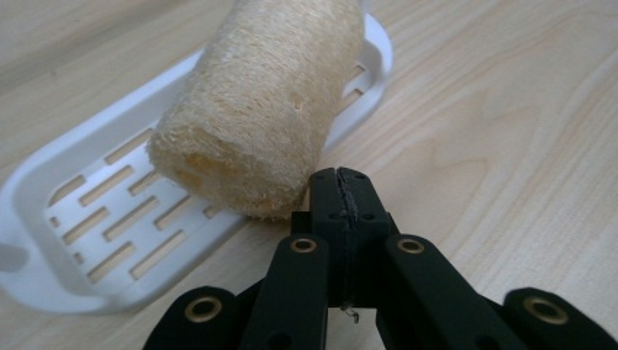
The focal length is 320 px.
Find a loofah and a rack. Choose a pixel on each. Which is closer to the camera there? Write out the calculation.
Loofah: at (263, 102), depth: about 9.2 cm
Rack: at (66, 241), depth: about 11.4 cm
Comparison: 9.2 < 11.4
Answer: loofah
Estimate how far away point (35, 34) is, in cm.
15.6
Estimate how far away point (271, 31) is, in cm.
9.8
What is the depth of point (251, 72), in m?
0.093
